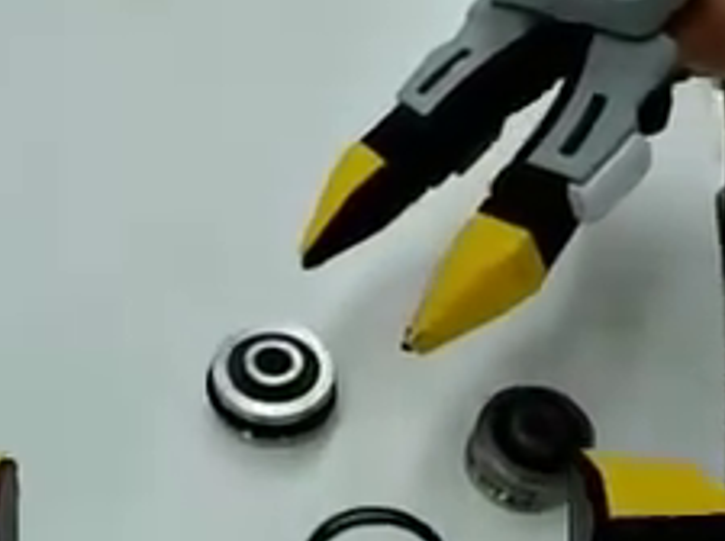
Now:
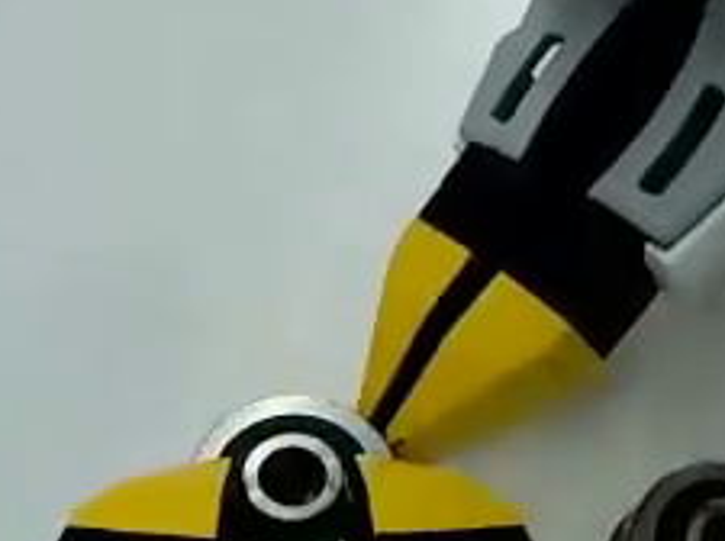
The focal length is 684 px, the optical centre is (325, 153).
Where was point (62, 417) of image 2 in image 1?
[126, 334]
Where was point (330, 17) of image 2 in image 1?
[318, 91]
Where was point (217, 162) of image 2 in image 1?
[232, 187]
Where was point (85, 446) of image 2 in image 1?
[141, 351]
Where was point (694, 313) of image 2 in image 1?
[551, 306]
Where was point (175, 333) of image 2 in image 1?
[202, 289]
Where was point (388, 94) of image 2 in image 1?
hidden
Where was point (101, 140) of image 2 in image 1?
[149, 166]
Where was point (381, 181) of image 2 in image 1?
hidden
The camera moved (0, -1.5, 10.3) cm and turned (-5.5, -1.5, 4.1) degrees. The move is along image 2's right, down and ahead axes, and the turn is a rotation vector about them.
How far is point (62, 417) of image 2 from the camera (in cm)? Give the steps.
Match in image 1: (126, 334)
Lens distortion: too large to triangulate
Depth ≈ 15.2 cm
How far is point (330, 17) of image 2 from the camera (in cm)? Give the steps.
Match in image 1: (318, 91)
Lens distortion: small
With the camera's turn undone = (318, 91) rotated by (5.5, 1.5, -4.1) degrees = (329, 24)
Disparity in y = 24 - 17 = 7 px, too small to triangulate
Depth ≈ 31.0 cm
